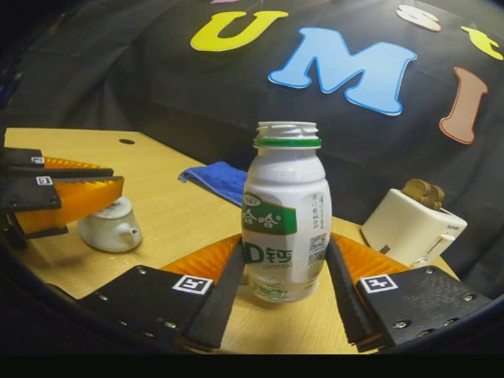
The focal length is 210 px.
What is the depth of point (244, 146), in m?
0.649
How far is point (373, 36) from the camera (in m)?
0.475
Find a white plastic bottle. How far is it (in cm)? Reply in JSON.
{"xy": [287, 205], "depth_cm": 11.1}
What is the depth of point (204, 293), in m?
0.067
